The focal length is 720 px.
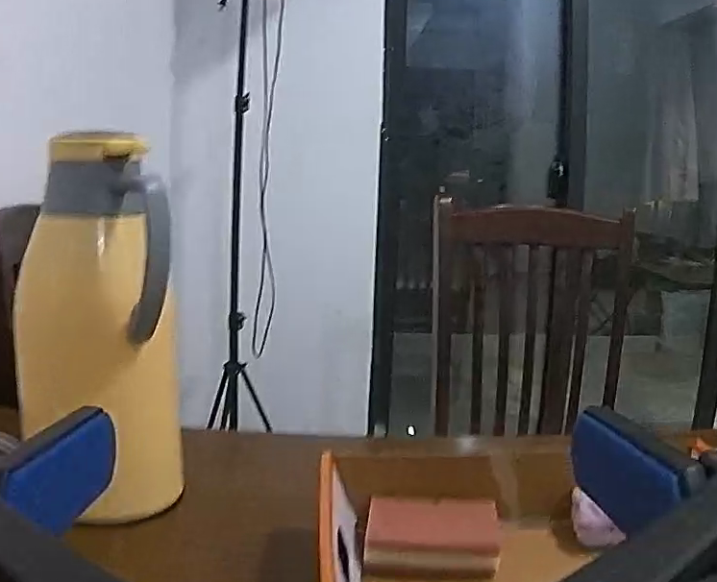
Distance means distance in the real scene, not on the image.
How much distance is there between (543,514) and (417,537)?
13.6 centimetres

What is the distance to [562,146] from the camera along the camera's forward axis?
209.8cm

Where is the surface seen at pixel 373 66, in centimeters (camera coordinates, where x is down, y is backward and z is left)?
(-63.0, -195.5, -4.3)

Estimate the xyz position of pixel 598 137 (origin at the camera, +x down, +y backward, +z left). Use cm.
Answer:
(-47.3, -213.4, -75.5)

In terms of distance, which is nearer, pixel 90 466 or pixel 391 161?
pixel 90 466

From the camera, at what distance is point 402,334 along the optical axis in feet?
7.29

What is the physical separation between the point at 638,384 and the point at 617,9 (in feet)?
4.08

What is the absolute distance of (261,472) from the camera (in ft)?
2.20

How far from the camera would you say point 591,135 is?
83.97 inches

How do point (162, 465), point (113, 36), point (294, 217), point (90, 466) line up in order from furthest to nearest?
point (294, 217) > point (113, 36) > point (162, 465) > point (90, 466)

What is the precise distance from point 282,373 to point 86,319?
159.4cm

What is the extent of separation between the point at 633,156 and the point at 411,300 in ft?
2.78

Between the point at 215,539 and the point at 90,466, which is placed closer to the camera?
the point at 90,466

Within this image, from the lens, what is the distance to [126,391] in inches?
20.96

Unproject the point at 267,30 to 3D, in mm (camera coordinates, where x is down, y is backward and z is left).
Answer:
(-728, -1909, 254)

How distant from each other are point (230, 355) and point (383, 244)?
0.56 m

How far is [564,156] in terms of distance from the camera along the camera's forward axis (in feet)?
6.89

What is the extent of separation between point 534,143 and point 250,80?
2.893 feet

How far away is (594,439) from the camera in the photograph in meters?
0.13

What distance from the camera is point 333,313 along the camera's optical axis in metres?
2.07

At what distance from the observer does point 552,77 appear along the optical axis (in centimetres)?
209.8

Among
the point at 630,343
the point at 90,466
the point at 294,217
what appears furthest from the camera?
the point at 630,343

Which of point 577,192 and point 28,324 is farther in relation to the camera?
point 577,192
